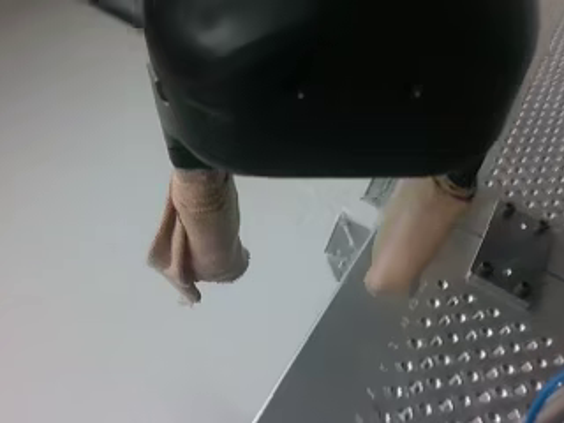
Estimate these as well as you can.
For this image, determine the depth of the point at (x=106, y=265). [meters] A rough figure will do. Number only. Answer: 0.35
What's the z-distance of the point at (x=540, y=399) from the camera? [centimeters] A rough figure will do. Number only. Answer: 23
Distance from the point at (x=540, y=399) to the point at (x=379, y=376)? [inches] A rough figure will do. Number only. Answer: 5
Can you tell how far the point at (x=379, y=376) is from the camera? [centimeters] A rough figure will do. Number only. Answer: 33
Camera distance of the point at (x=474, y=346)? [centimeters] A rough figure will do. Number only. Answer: 36
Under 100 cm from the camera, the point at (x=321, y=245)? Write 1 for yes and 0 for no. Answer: 1
